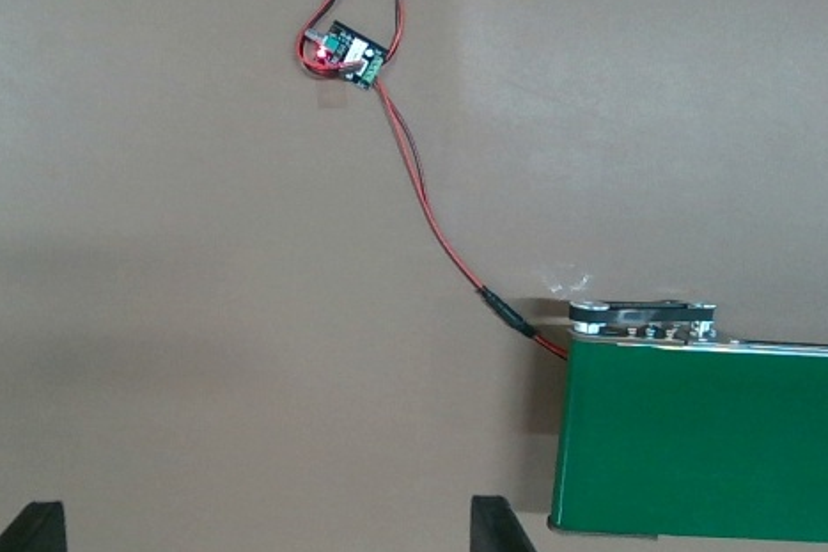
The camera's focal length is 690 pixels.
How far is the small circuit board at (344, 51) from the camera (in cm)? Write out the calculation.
Actual size ~ 5.1 cm
Edge pixels: (321, 38), (377, 70)
Size in the image = sqrt((377 - 321)**2 + (70 - 38)**2) = 64 px
Depth = focal length * actual size / size in the image = 690 * 5.1 / 64 = 55.0 cm
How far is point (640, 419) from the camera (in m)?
0.515
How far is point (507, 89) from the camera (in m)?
0.549
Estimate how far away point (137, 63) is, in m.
0.547
